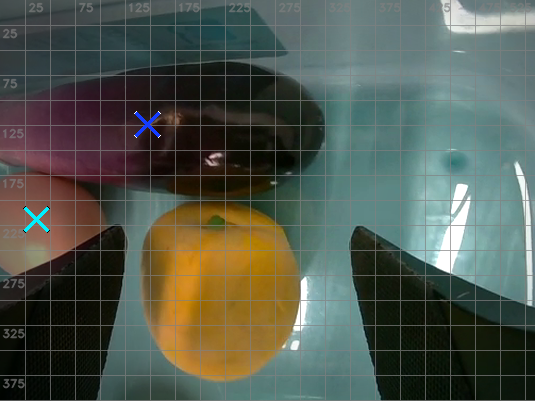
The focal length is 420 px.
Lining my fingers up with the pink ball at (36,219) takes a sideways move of 7.8 centimetres to the left.
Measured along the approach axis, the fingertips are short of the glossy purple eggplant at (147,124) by 2.3 centimetres.
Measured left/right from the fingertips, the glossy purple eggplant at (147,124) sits 2.8 centimetres to the left.
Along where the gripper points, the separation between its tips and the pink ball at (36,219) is 1.8 centimetres.
